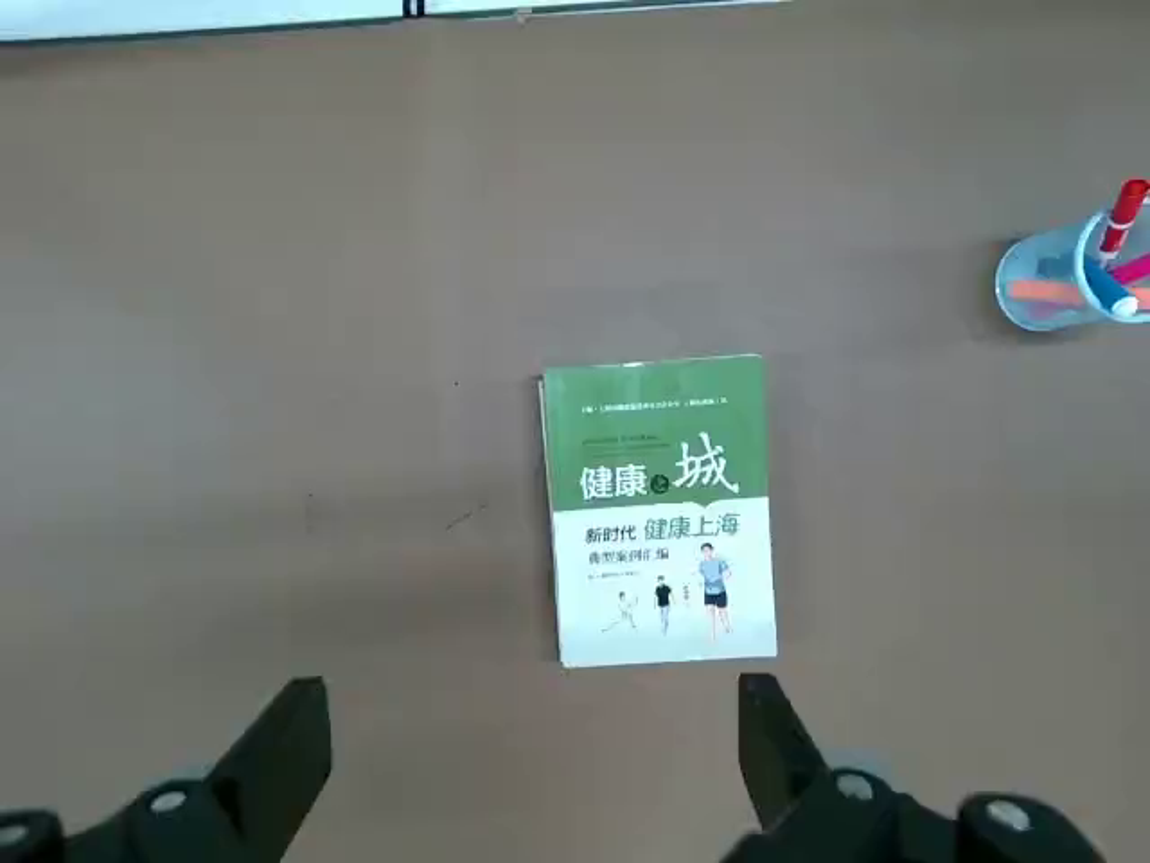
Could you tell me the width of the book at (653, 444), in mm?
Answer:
172 millimetres
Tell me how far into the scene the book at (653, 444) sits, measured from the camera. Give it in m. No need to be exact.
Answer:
0.55 metres
